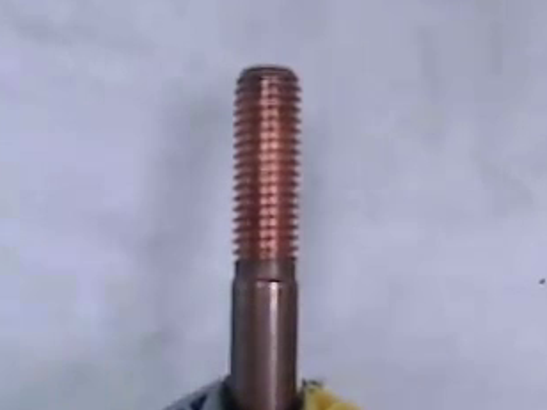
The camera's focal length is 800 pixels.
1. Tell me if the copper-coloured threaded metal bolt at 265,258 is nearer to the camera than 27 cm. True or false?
true
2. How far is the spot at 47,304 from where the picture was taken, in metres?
0.155
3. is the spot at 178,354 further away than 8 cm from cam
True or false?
true
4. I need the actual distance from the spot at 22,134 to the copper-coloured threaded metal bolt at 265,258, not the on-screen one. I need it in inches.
2.2
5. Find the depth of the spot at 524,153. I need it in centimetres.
14.6
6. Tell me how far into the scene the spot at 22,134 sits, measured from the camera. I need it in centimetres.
14.4
